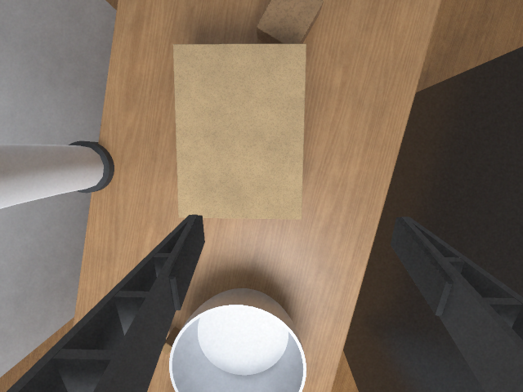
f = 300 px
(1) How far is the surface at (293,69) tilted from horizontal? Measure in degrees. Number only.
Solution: 0
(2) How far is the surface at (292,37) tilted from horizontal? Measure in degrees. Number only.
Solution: 0
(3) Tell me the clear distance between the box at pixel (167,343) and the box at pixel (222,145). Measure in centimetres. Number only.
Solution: 23.7
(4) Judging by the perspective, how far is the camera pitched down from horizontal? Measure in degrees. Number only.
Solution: 82
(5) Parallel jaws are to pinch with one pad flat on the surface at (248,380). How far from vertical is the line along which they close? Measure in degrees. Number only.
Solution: 70
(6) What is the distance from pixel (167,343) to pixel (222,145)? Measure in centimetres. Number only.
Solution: 36.1
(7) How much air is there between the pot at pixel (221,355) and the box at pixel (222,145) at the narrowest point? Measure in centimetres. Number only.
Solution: 13.5
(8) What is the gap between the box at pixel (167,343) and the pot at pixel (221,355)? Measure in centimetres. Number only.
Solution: 1.3
